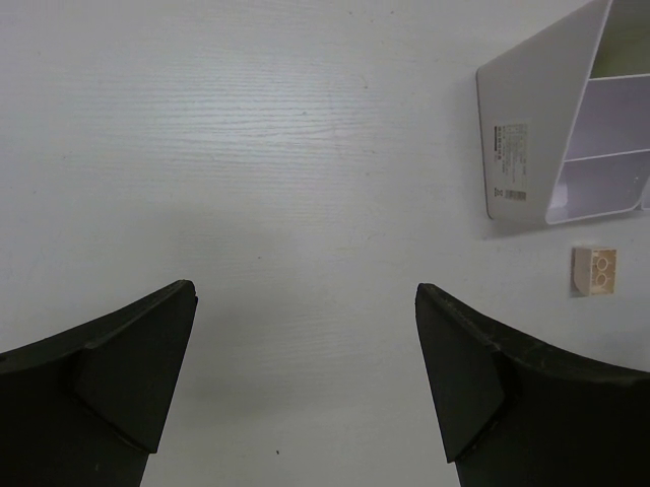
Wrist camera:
Prompt: How far must I translate sideways so my jaws align with the small tan plastic brick @ <594, 263>, in meters? A rough figure will do.
Response: right by 0.28 meters

Prompt: Would a 0.3 meters advance of the TCP along its approach vector fall short of the small tan plastic brick @ <594, 263>?
Response: no

